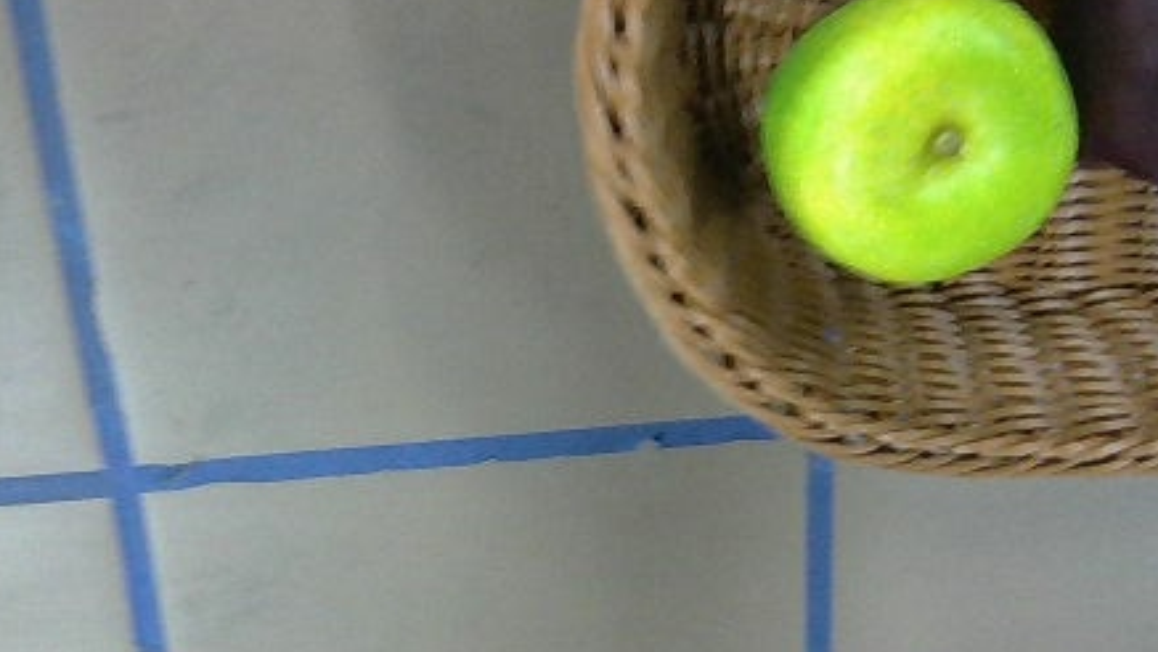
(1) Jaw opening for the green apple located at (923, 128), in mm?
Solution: 81 mm
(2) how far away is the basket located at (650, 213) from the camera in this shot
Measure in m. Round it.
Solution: 0.33 m
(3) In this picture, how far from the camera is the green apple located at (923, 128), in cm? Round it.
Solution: 32 cm
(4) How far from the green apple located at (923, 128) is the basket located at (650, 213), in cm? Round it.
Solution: 7 cm
